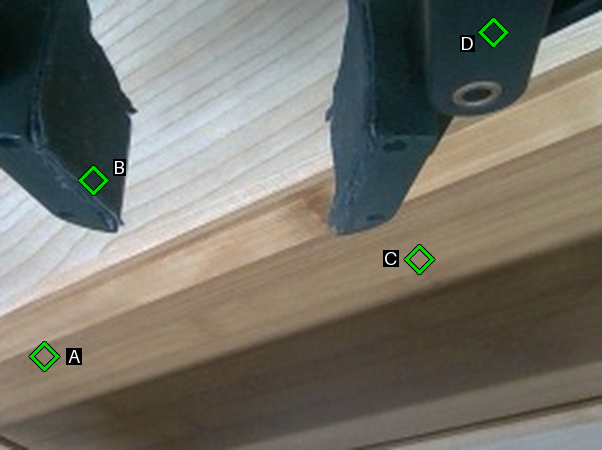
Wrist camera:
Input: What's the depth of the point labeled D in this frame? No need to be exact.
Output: The camera is separated from the point labeled D by 6cm.
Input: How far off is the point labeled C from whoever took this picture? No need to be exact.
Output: The point labeled C sits 23cm from the camera.
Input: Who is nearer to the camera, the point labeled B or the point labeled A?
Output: Of the point labeled B and the point labeled A, the lower depth value goes to the point labeled B.
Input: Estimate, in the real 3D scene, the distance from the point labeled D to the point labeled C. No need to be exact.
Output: From the point labeled D to the point labeled C it is 18cm.
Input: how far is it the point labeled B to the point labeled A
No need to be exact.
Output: The point labeled B and the point labeled A are 24cm apart.
